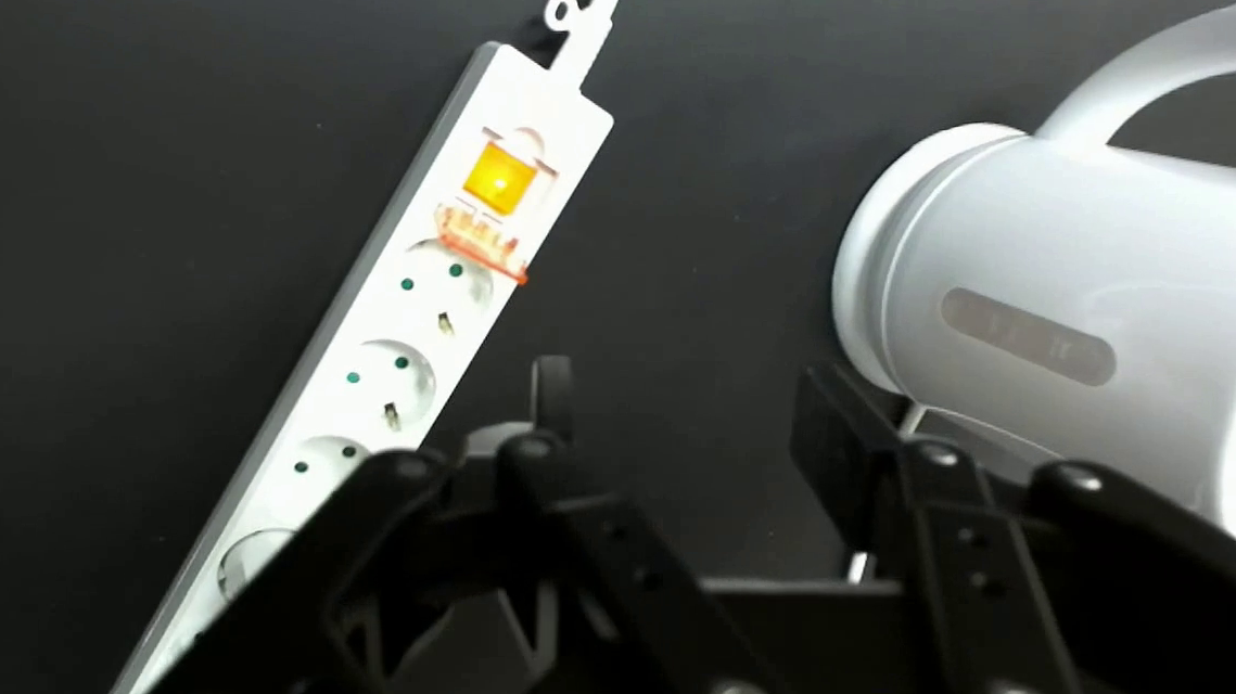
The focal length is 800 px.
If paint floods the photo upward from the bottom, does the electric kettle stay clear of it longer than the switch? No
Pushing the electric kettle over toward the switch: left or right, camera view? Left
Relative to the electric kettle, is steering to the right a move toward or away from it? Toward
